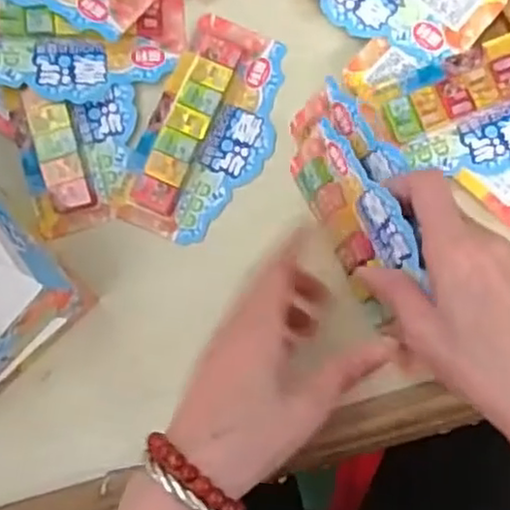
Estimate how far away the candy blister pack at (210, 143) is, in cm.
43.7
